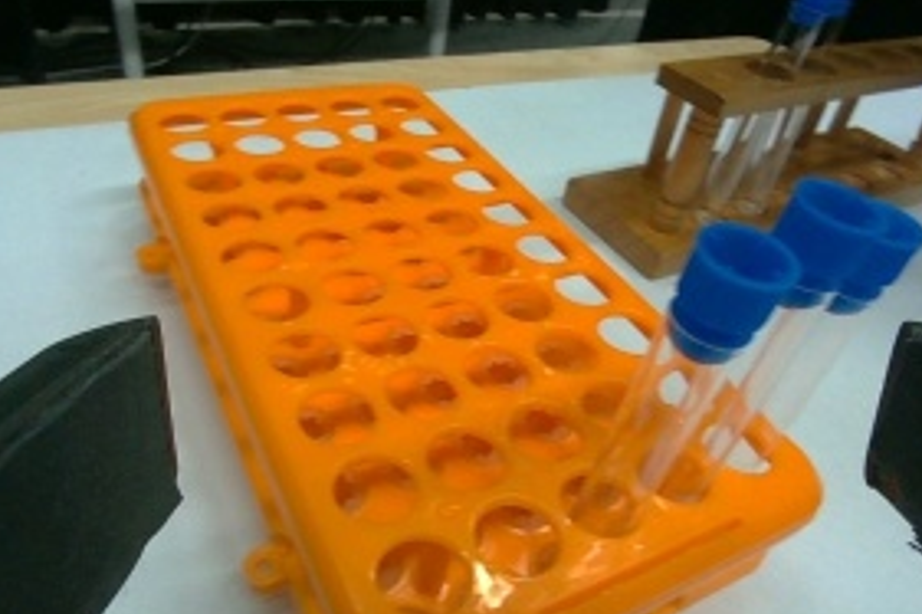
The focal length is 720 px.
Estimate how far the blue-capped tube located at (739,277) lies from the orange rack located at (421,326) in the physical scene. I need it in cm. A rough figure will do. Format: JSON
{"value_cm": 11}
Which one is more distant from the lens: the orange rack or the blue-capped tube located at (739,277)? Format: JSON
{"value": "orange rack"}
